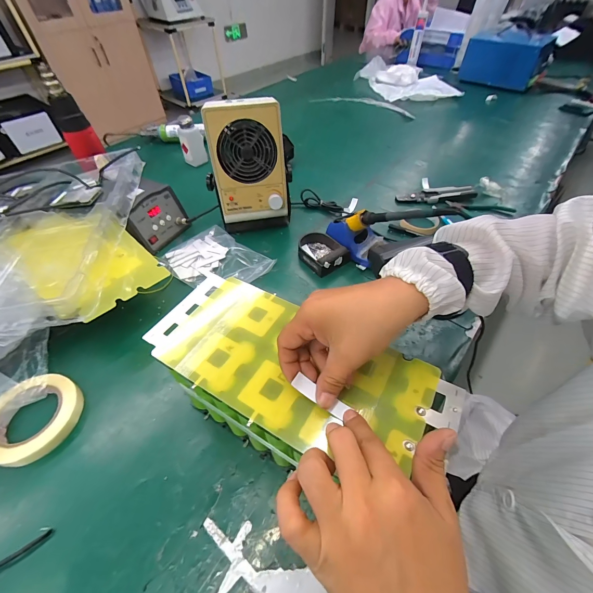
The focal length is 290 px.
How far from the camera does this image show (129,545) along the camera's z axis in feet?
1.060

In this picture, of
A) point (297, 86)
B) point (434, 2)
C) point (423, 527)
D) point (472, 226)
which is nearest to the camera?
point (423, 527)

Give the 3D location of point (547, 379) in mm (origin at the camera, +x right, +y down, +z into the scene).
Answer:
(972, 321, 1141)

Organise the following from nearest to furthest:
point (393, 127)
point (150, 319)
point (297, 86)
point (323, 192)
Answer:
point (150, 319), point (323, 192), point (393, 127), point (297, 86)

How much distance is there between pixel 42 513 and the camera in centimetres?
34.4

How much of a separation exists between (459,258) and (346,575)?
249 mm

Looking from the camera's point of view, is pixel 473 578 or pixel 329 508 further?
pixel 473 578

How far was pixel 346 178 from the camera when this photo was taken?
2.658 ft

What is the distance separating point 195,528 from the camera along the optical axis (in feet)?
1.091

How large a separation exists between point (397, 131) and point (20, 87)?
91.38 inches

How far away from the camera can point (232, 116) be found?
0.505 m

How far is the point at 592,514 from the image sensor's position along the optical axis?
224 millimetres

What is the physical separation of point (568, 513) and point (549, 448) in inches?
2.39

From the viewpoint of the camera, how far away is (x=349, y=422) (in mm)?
255

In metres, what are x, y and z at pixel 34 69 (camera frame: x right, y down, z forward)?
(-1.567, -1.353, 1.759)

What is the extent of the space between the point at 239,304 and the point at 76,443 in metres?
0.294

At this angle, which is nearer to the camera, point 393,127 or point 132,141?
point 132,141

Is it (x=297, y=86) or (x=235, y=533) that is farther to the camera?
(x=297, y=86)

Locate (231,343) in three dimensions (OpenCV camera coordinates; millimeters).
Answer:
(-72, 52, 327)

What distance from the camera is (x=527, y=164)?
870 millimetres

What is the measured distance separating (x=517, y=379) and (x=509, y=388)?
4.5cm

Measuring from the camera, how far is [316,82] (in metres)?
1.260

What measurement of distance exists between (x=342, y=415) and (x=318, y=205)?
55.9 cm
